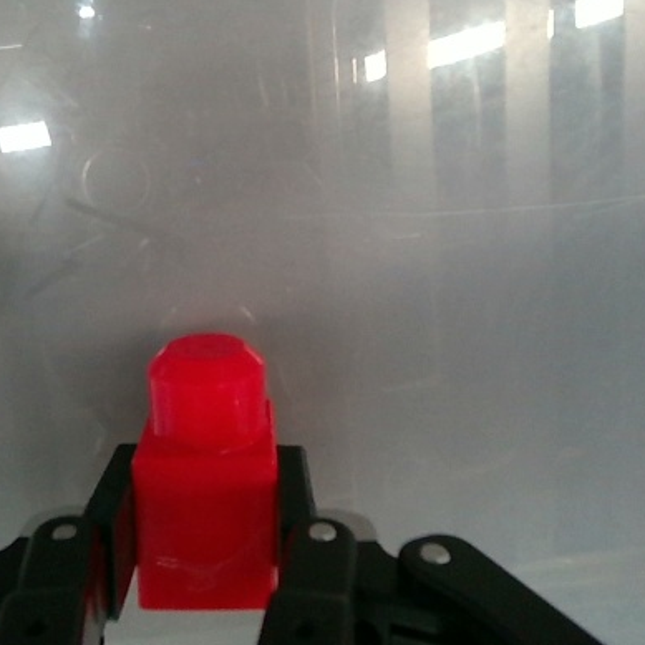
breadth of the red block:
1.2 inches
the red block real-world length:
2.3 inches
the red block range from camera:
5.3 inches
